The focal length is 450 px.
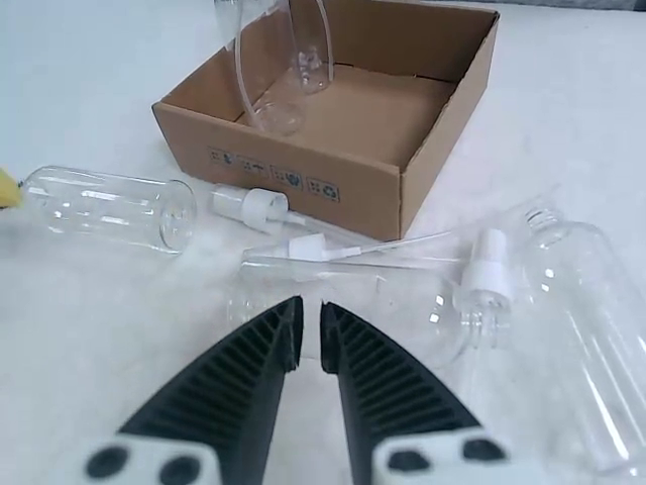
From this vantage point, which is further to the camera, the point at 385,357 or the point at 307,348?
the point at 307,348

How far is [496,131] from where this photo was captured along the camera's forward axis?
11.44 inches

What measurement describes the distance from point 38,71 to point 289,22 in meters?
0.255

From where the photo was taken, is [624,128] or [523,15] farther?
[523,15]

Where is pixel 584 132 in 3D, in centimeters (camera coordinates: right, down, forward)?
(15.4, -6.7, 28.0)

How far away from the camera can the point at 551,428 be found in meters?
0.182

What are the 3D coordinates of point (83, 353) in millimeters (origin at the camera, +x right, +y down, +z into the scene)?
(-125, 55, 228)

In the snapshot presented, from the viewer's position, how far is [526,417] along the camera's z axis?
0.185 metres

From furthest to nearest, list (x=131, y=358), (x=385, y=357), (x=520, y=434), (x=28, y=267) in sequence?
(x=28, y=267)
(x=131, y=358)
(x=520, y=434)
(x=385, y=357)

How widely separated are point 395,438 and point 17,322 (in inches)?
9.59

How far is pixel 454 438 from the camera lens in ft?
0.262

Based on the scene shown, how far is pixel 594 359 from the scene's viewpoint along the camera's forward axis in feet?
0.638

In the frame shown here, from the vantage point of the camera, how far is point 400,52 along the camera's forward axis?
32.0 cm

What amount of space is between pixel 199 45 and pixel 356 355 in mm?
378

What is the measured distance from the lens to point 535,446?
179 millimetres

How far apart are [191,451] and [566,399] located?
0.546 feet

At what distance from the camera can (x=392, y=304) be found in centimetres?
22.2

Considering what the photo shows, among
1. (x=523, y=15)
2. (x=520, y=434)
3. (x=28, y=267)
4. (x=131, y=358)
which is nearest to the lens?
(x=520, y=434)

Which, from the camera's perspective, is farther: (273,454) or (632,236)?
(632,236)

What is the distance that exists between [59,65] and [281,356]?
42.5cm

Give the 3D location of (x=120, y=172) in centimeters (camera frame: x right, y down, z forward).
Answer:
(-14.5, -4.8, 31.0)

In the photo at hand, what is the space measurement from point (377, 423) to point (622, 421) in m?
0.145

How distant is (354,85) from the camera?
1.097 ft
